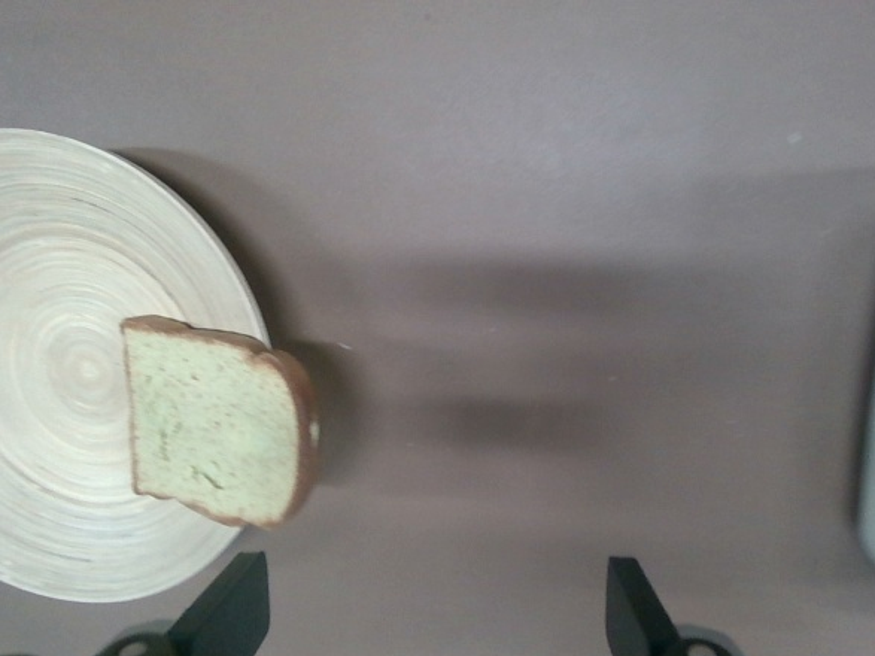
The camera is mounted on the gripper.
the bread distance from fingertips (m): 0.237
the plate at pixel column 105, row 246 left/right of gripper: left
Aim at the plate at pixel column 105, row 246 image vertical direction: up
